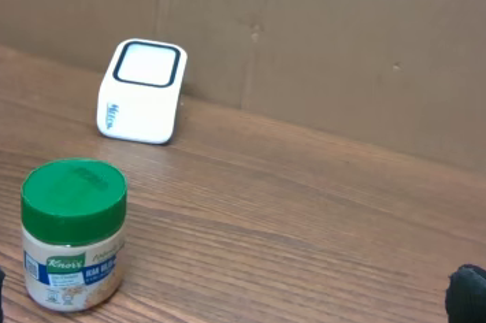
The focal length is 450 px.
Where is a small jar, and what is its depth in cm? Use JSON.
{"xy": [73, 204], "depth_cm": 26.6}
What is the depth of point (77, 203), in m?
0.267
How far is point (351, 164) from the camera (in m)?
0.559
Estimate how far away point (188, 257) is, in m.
0.364
